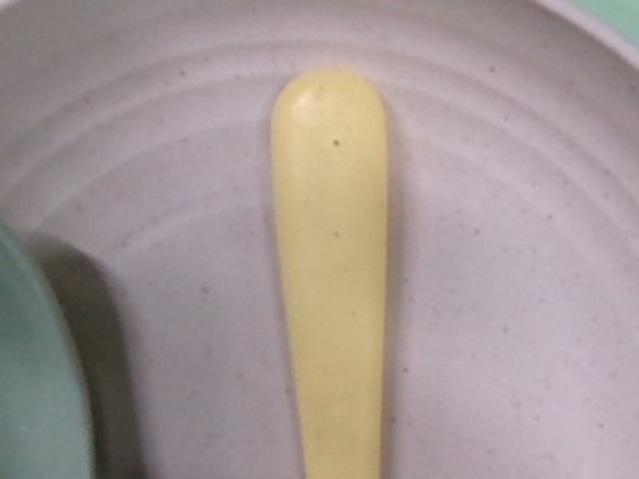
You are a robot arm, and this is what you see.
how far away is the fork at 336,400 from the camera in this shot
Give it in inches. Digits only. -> 6.0
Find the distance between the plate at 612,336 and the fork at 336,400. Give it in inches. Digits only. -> 2.1
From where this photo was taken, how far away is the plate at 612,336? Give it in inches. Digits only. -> 6.0
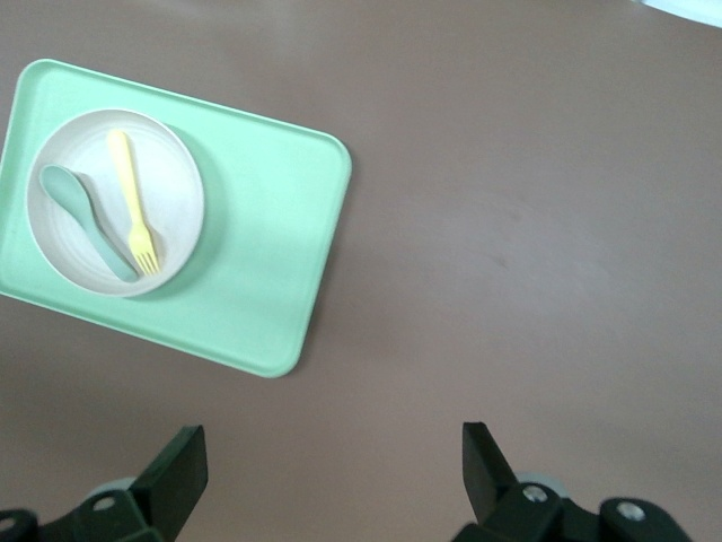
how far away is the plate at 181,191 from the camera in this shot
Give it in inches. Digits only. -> 18.5
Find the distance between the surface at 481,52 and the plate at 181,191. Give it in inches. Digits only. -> 13.6
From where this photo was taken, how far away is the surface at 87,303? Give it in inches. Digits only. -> 19.1
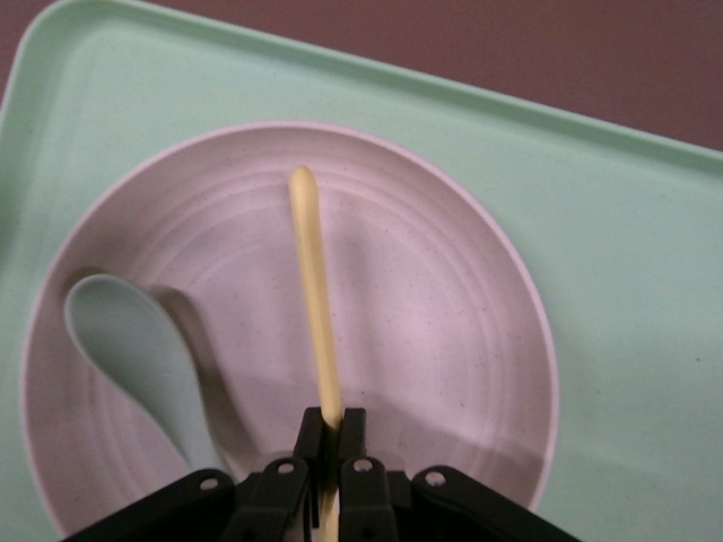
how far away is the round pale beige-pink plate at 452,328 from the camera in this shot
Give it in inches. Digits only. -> 7.0
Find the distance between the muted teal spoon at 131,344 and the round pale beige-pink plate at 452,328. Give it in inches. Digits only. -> 5.0
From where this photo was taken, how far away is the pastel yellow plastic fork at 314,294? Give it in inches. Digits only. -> 6.0
